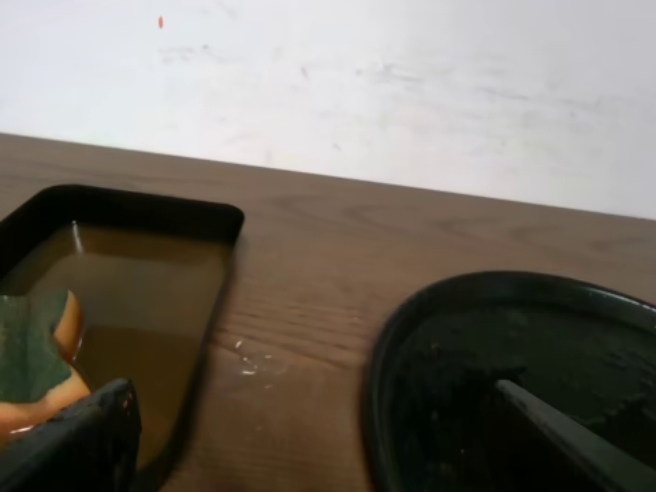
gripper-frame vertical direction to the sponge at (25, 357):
down
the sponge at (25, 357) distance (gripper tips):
234 millimetres
